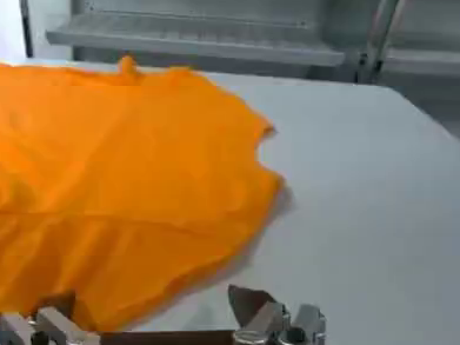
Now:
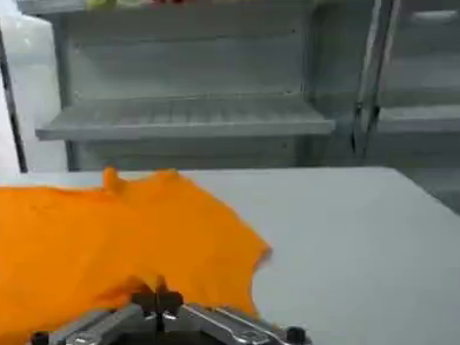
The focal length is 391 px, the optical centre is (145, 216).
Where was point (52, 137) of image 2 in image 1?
[61, 41]
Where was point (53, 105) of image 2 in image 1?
[64, 12]
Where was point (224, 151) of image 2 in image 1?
hidden
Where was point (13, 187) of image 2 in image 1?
[34, 66]
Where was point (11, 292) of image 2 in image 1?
[42, 139]
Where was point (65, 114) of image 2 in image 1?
[75, 21]
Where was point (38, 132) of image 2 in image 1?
[48, 35]
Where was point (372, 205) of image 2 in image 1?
[369, 111]
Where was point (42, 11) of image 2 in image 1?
out of view
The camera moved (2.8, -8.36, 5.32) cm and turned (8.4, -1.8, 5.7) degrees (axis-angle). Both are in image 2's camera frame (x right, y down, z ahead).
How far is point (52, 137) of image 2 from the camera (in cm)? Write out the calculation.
Match in image 1: (61, 41)
Lens distortion: small
Corrected for the turn = (61, 41) rotated by (-8.4, 1.8, -5.7) degrees = (64, 115)
Disparity in y = 115 − 137 = -22 px
Pixels from centre = 115 − 216 = -101 px
Depth = (focal length × move down − pixels from centre × move ahead) / disparity = (391 × (-8.36) − (-101) × 5.32) / (-22) = (-3268.76 − (-537.32)) / (-22) = -2731.44 / (-22) = 124.2 cm
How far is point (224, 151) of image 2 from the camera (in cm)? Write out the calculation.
Match in image 1: hidden, so can't triangulate
Estimated depth ≈ 150.5 cm
